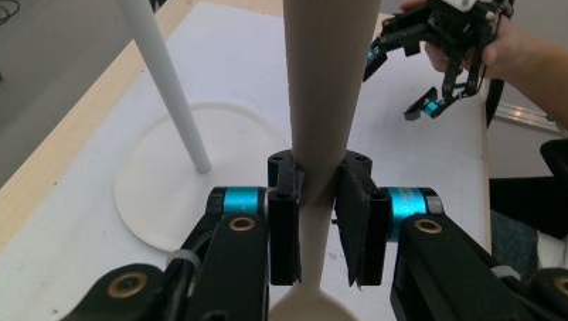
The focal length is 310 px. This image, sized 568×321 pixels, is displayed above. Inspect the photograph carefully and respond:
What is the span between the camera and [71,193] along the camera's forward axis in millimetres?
364

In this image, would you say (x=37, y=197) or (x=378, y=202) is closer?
(x=378, y=202)

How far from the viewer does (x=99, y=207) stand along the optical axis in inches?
14.02

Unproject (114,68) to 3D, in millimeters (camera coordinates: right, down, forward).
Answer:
(-275, -149, 500)

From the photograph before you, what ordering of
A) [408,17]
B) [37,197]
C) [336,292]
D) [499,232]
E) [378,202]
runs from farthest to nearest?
[499,232] → [37,197] → [408,17] → [336,292] → [378,202]

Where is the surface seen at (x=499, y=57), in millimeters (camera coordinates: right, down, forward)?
(231, -111, 325)

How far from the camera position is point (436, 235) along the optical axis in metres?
0.065

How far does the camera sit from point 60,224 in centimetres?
34.5

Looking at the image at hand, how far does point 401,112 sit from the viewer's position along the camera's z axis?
0.438 metres

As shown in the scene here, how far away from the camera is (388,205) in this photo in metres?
0.074

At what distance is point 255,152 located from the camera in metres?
0.387

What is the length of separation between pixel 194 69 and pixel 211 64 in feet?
0.091

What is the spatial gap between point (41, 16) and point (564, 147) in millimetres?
2018

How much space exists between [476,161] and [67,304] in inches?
19.60

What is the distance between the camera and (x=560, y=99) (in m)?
0.371

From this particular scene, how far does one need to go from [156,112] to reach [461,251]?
0.434 metres

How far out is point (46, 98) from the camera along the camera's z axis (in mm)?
1238

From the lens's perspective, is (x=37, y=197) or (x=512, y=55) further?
(x=37, y=197)

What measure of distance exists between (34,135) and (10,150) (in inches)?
3.52

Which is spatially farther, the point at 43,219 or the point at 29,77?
the point at 29,77

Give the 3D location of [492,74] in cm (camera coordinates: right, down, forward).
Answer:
(25.0, -10.4, 36.4)

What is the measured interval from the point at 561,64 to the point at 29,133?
59.12 inches

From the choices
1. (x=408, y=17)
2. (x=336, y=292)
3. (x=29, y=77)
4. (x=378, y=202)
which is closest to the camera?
(x=378, y=202)
